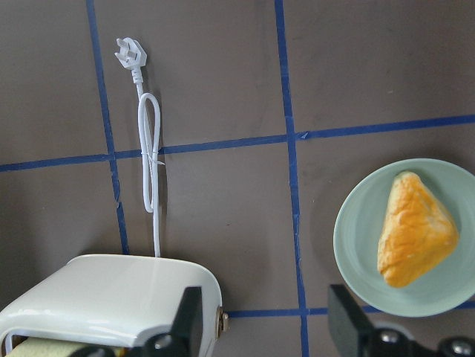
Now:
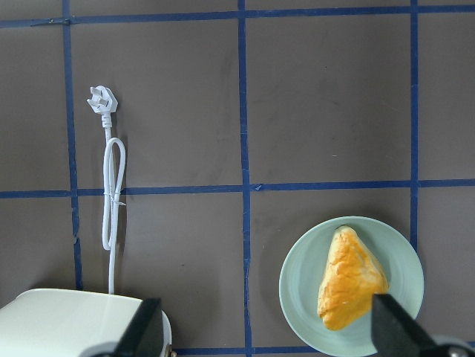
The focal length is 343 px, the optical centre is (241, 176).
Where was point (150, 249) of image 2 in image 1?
[193, 209]
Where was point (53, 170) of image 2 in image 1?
[89, 134]
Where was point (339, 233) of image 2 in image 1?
[400, 180]
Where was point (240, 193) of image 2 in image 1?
[285, 144]
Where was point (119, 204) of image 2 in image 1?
[158, 163]
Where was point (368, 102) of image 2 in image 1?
[428, 25]
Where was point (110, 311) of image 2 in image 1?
[158, 272]
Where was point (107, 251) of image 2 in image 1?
[150, 214]
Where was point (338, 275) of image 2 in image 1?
[401, 226]
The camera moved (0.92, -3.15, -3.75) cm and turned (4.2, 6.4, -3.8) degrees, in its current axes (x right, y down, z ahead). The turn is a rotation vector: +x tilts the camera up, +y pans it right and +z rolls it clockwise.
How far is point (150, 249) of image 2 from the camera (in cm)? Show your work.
Match in image 1: (193, 209)
Lens distortion: small
Corrected for the turn = (193, 209) rotated by (-4.2, -6.4, 3.8) degrees = (149, 231)
Disparity in y = 231 - 249 = -18 px
Pixels from centre = 231 - 176 = 55 px
Depth = (focal length · move down - pixels from centre · move ahead) / disparity = (343 · (-3.15) - 55 · (-3.75)) / (-18) = (-1080.45 - (-206.25)) / (-18) = -874.2 / (-18) = 48.6 cm
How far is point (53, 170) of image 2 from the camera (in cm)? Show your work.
Match in image 1: (89, 134)
Lens distortion: small
Corrected for the turn = (89, 134) rotated by (-4.2, -6.4, 3.8) degrees = (44, 146)
Disparity in y = 146 - 170 = -24 px
Pixels from centre = 146 - 176 = -30 px
Depth = (focal length · move down - pixels from centre · move ahead) / disparity = (343 · (-3.15) - (-30) · (-3.75)) / (-24) = (-1080.45 - 112.5) / (-24) = -1192.95 / (-24) = 49.7 cm
